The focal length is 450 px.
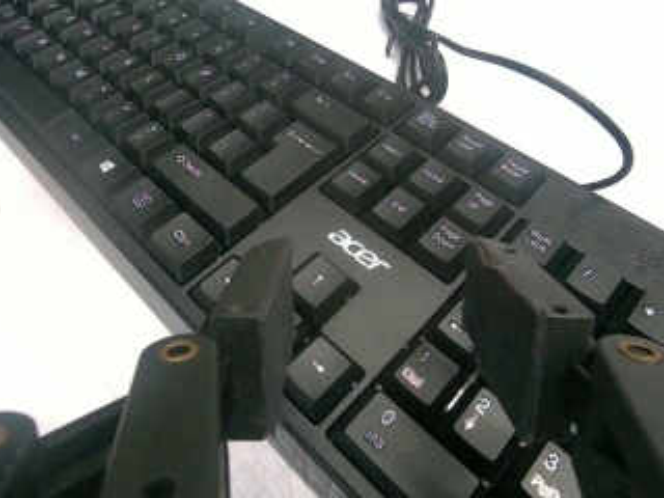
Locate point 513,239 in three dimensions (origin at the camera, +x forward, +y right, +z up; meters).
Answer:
(0.144, 0.059, 0.003)

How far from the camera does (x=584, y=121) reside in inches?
8.14

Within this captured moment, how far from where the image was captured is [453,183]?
0.15 meters

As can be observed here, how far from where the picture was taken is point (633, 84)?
22.5 centimetres

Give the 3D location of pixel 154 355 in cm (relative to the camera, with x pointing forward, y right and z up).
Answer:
(6.8, -2.7, -1.6)

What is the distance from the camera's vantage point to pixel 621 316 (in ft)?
0.42

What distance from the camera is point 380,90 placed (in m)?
0.18

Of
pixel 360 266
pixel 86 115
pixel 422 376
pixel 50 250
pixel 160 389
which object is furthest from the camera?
pixel 86 115

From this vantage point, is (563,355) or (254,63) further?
(254,63)

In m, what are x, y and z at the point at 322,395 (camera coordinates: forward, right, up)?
(0.117, -0.002, -0.038)

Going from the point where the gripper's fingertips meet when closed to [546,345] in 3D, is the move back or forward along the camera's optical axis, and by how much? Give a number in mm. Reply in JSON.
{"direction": "back", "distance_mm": 44}

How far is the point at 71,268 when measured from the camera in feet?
0.54

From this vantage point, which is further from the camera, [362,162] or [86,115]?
[86,115]

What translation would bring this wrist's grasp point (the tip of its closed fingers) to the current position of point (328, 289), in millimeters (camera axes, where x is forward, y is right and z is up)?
(22, -12, -6)

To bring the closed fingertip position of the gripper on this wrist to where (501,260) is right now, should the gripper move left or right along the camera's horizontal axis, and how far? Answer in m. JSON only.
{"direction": "right", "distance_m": 0.021}

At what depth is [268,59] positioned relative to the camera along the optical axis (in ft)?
0.68

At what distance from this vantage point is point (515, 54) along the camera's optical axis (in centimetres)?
24.1

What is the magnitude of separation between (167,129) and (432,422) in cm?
14.8

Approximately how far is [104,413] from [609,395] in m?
0.07

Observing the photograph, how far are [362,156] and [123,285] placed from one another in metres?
0.10

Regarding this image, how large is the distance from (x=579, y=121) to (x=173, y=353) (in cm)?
21.0

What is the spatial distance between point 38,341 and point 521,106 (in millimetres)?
221

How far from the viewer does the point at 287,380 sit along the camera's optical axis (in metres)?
0.12

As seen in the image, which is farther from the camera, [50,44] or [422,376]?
[50,44]

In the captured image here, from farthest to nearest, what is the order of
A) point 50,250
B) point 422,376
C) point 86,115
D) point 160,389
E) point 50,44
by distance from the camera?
point 50,44 → point 86,115 → point 50,250 → point 422,376 → point 160,389

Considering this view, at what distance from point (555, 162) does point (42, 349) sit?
0.21m

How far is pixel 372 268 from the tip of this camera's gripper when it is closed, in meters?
0.03
